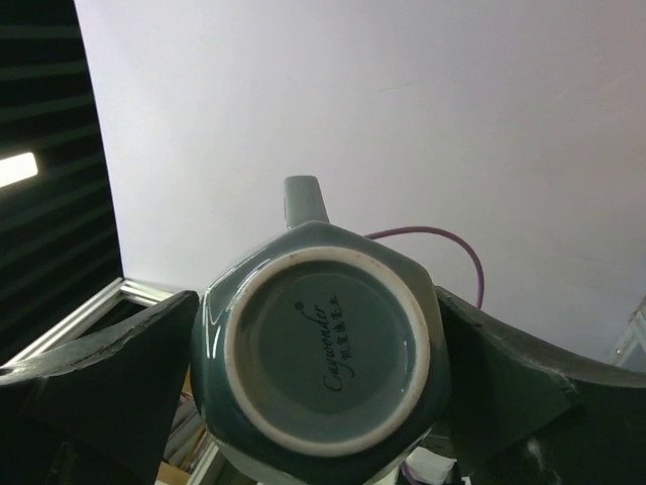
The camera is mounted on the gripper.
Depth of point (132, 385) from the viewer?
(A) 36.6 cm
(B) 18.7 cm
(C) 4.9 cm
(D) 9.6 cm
D
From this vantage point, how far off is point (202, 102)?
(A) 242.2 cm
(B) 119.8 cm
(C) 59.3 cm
C
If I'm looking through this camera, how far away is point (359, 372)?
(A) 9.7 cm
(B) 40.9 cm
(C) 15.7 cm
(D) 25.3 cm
A
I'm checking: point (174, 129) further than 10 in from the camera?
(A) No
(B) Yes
B
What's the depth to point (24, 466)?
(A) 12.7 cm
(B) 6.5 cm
B
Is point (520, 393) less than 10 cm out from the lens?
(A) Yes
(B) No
A
